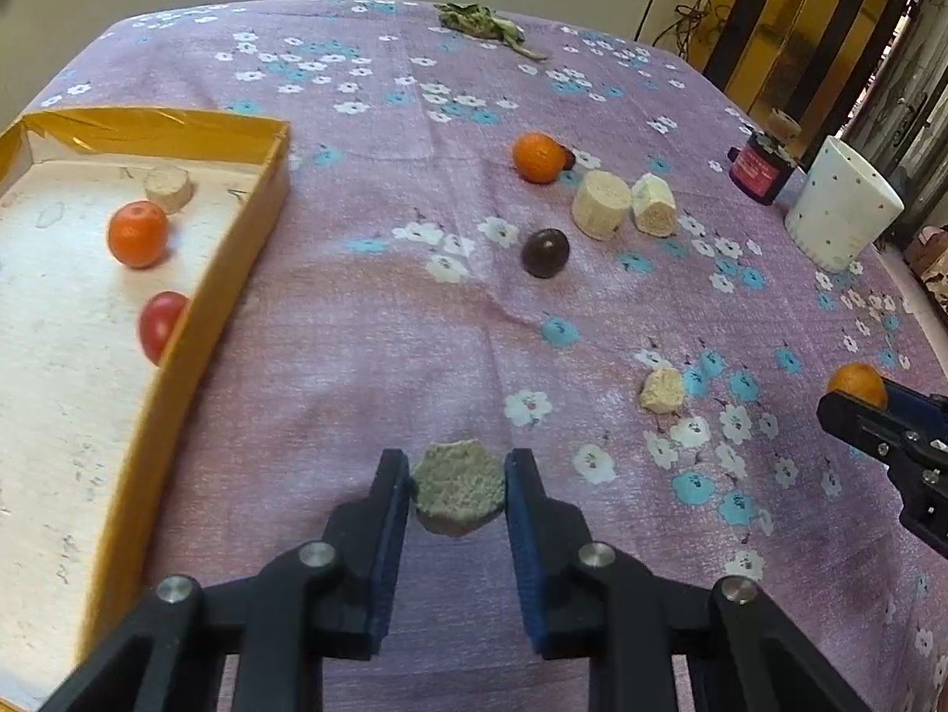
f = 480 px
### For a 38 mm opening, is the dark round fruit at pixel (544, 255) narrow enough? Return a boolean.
true

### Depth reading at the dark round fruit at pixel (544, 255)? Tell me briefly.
Roughly 247 mm.

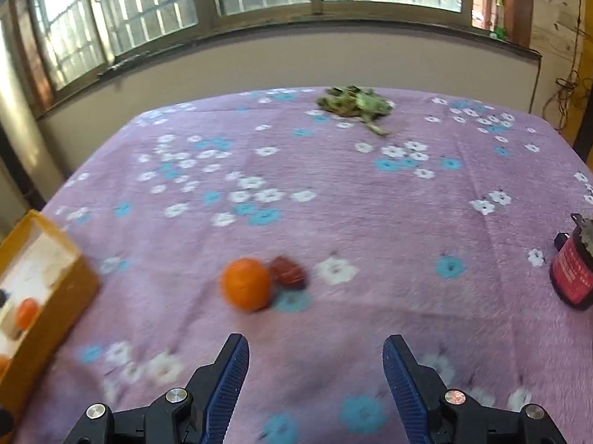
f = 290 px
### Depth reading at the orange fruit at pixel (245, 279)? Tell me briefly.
Roughly 176 mm.

